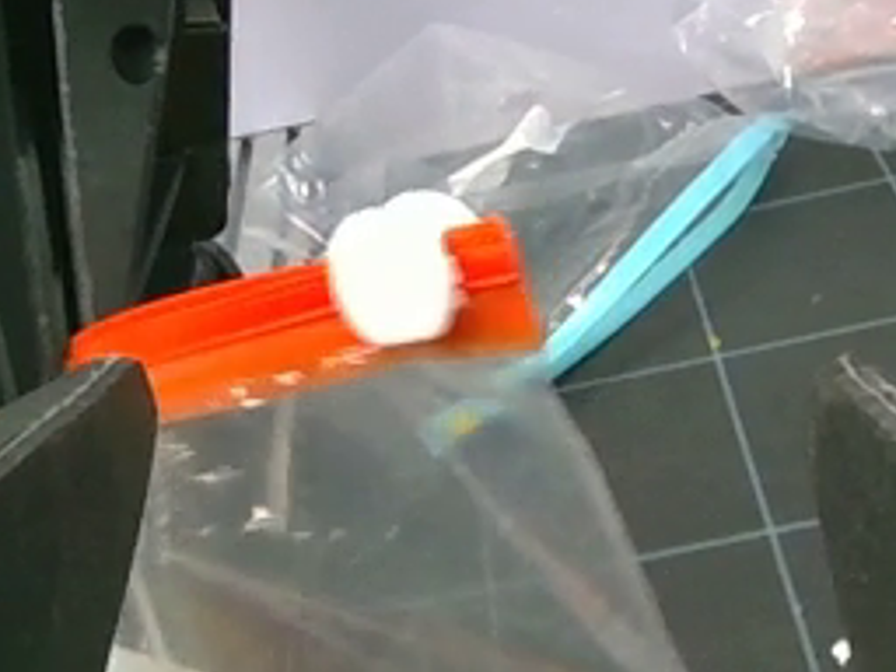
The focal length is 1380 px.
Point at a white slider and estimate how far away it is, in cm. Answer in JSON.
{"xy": [393, 274], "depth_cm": 14.0}
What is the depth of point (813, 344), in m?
0.592
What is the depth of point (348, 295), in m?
0.142
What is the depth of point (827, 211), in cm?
66.3
